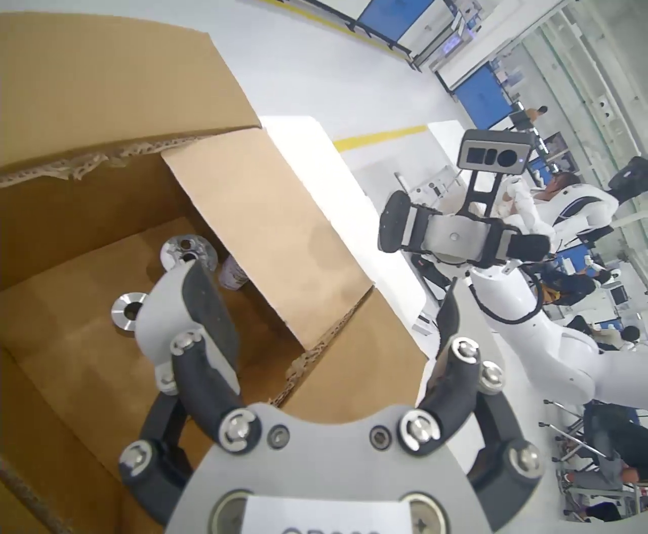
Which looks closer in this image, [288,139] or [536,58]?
[288,139]

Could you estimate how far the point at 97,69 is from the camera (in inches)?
6.60

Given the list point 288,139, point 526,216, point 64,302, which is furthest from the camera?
point 526,216

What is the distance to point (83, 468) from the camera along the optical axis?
7.60 inches

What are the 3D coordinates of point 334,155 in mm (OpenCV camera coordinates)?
(10, -295, 633)

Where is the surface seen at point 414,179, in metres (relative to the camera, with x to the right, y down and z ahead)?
(0.891, -0.929, 2.555)

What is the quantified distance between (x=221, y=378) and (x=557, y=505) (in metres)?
4.508

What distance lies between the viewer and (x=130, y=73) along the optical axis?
0.607 feet

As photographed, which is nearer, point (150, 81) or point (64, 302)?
point (150, 81)

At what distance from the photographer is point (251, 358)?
32.3cm

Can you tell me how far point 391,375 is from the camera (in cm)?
26.4

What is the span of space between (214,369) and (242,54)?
213.9 cm

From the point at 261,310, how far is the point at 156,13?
6.329 feet

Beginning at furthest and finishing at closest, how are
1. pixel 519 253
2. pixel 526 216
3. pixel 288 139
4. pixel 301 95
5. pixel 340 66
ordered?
pixel 340 66, pixel 301 95, pixel 526 216, pixel 288 139, pixel 519 253

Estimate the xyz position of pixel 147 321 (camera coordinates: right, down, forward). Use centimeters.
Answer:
(-5.9, 1.8, 7.6)

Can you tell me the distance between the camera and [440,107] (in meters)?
4.263

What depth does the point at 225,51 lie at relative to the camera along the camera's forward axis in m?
1.445

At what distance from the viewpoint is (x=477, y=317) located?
97 mm

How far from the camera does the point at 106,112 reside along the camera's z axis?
169mm

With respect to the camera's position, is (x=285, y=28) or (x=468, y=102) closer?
(x=285, y=28)

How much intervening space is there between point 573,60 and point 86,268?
304.82 inches

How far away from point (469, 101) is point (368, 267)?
21.507 feet

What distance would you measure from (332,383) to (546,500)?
4055 mm
